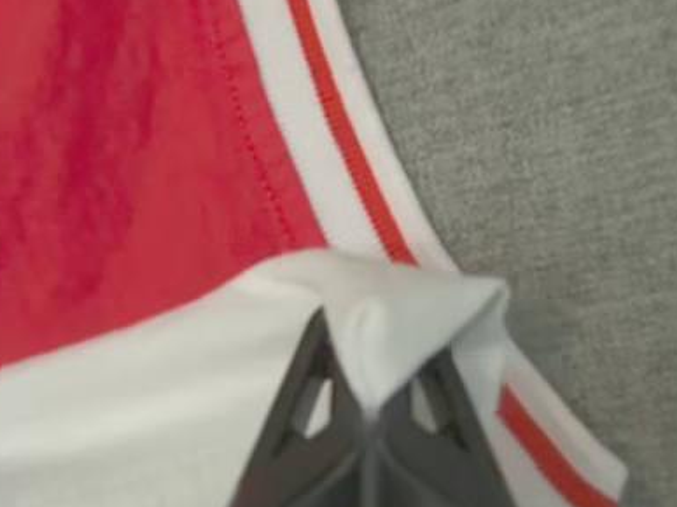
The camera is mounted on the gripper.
**I'd like the distance from the camera to the surface at (581,443).**
approximately 11.3 centimeters

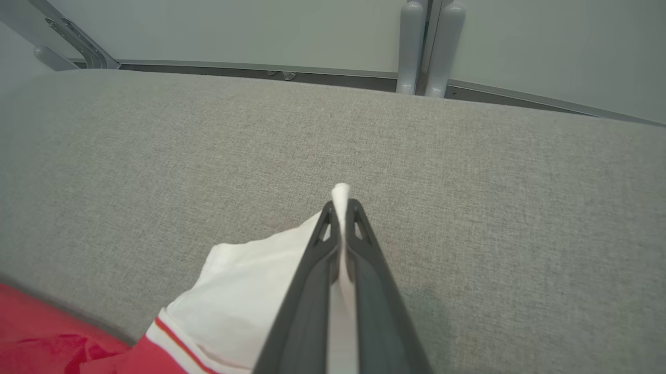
**I'd like the distance from the camera to the surface at (101,132).**
approximately 25.4 centimeters

